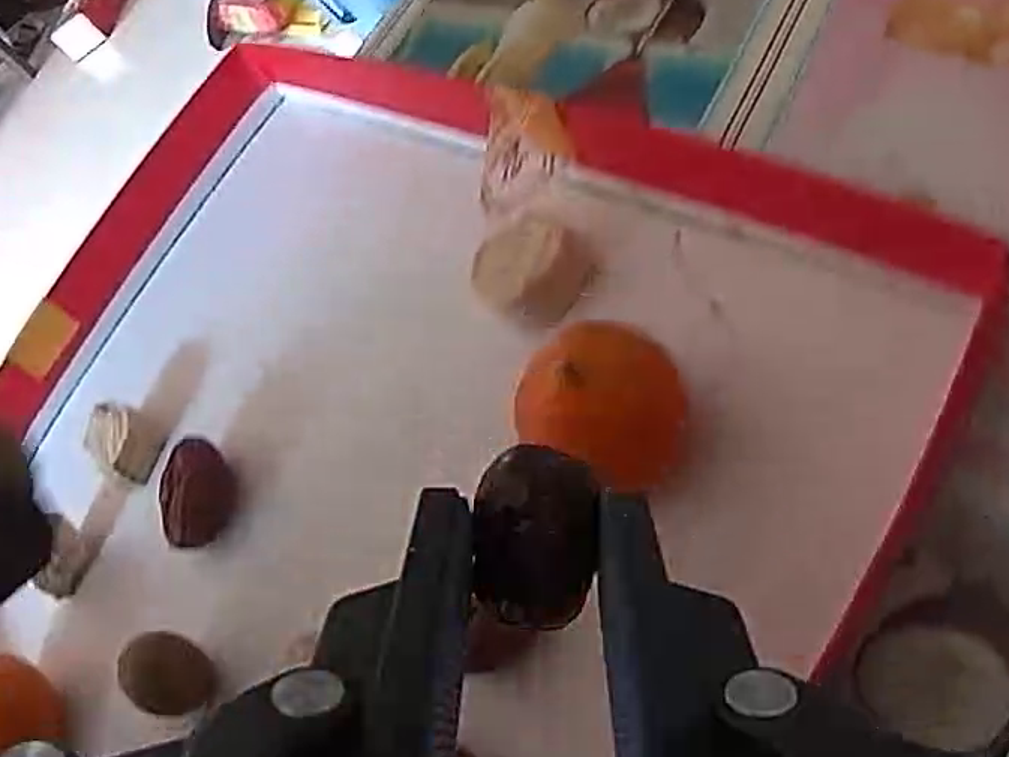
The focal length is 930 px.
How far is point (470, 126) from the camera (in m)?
0.250
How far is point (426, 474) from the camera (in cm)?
20.5
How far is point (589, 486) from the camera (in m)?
0.123
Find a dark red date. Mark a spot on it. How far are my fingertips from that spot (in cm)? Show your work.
Where the fingertips would meet: pixel (540, 531), depth: about 12.9 cm
Dark red date: pixel (534, 532), depth: about 11.9 cm
Forward = object depth - fingertip depth = 11.9 - 12.9 = -1.0 cm
Right of the fingertips: about -0.1 cm
Down from the fingertips: about -0.3 cm
Straight-line distance = sqrt(forward^2 + right^2 + down^2) = sqrt((-1.0)^2 + (-0.1)^2 + (-0.3)^2) = 1.0 cm
